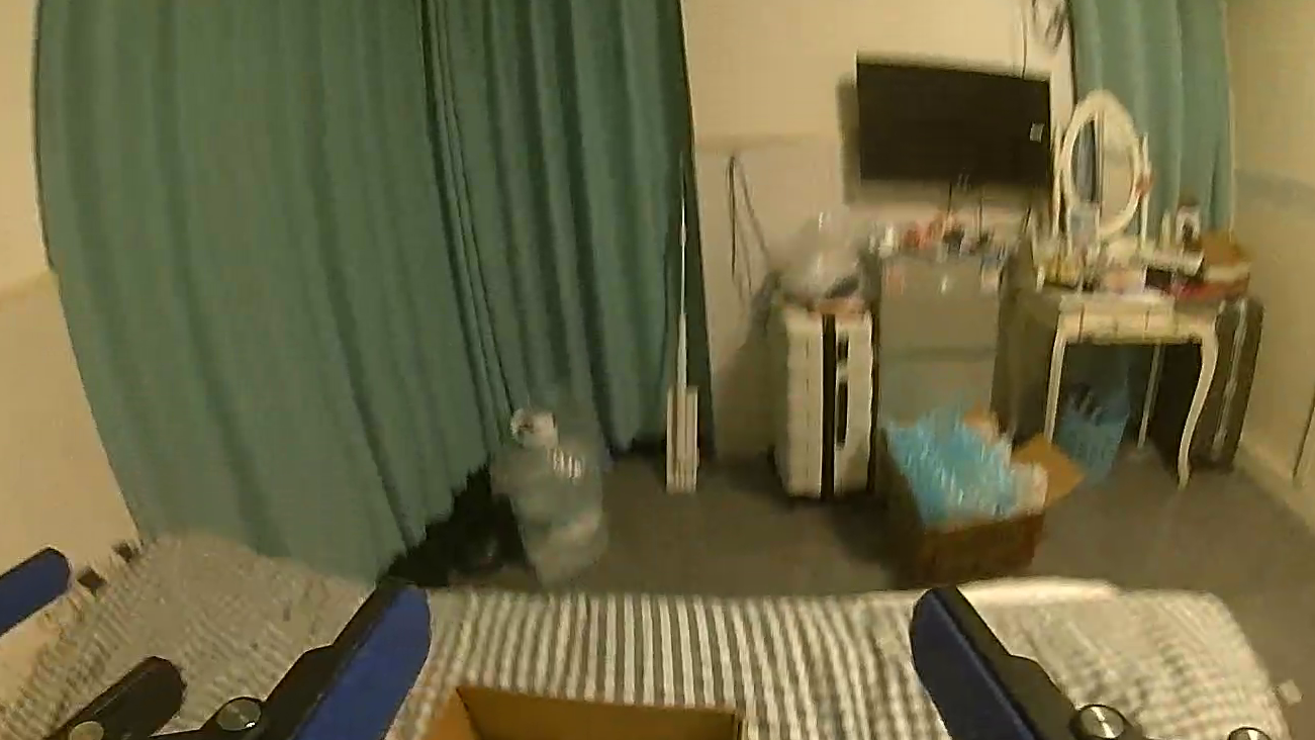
[request] To get to the cardboard box near x=620, y=738, must the suitcase near x=822, y=350 move right or left in the picture?
a: left
b: right
[reply] a
[request] Suppose the fingers open to 20 centimeters. Is the suitcase near x=822, y=350 too wide to slip between them?
a: No
b: Yes
[reply] b
[request] With respect to the picture, does the suitcase near x=822, y=350 head down or up to reach the cardboard box near x=620, y=738?
a: up
b: down
[reply] b
[request] The cardboard box near x=620, y=738 is where the suitcase near x=822, y=350 needs to go. Does it have to move closer to the camera or farther from the camera?
a: farther
b: closer
[reply] b
